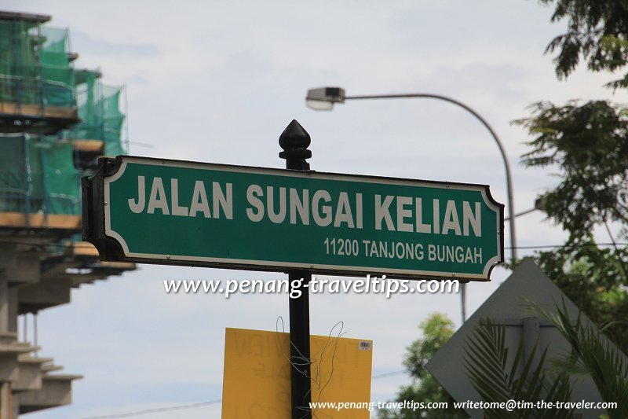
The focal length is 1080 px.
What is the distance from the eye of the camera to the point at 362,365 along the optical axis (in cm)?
489

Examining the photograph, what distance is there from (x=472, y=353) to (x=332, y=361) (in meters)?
1.23

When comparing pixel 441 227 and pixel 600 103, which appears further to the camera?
pixel 600 103

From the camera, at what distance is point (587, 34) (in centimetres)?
1836

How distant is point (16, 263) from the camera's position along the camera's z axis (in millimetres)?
46031

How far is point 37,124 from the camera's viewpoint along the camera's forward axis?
144ft

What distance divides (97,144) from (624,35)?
34945 millimetres

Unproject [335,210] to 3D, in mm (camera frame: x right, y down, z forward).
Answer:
(98, 4, 4891)

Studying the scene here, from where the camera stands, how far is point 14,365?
46.8 m

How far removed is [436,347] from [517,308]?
3227 cm

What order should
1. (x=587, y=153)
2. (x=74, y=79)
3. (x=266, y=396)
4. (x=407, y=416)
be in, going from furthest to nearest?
(x=74, y=79)
(x=407, y=416)
(x=587, y=153)
(x=266, y=396)

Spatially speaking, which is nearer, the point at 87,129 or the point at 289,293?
the point at 289,293

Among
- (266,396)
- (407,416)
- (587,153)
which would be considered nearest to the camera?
(266,396)

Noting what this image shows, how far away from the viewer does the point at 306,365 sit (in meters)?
4.75

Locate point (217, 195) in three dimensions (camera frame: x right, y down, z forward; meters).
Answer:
(-0.42, -0.06, 4.69)

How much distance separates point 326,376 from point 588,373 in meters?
1.50

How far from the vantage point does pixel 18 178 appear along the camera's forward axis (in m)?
44.4

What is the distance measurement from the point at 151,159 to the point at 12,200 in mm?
40924

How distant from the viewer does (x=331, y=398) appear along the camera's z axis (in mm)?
4816

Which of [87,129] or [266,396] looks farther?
[87,129]

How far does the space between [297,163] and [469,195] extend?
32.9 inches

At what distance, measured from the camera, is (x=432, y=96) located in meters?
20.5

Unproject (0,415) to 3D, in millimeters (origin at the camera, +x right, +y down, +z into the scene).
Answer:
(-13331, 8743, 46000)
